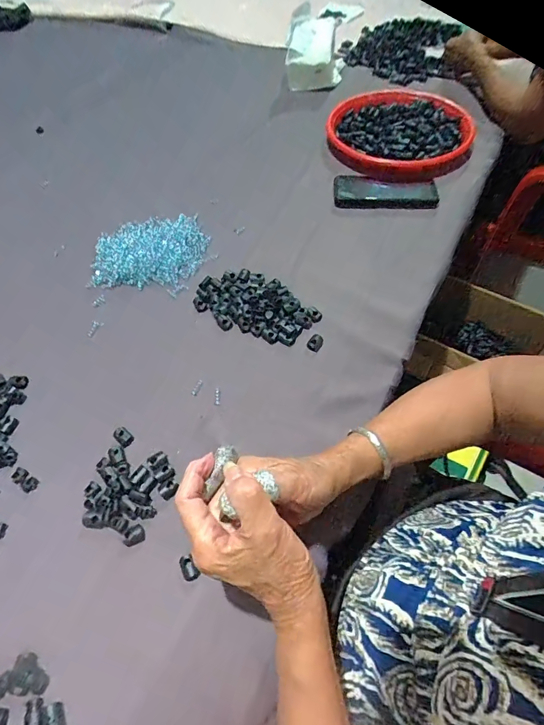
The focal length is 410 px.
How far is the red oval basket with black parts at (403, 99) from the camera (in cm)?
71.9
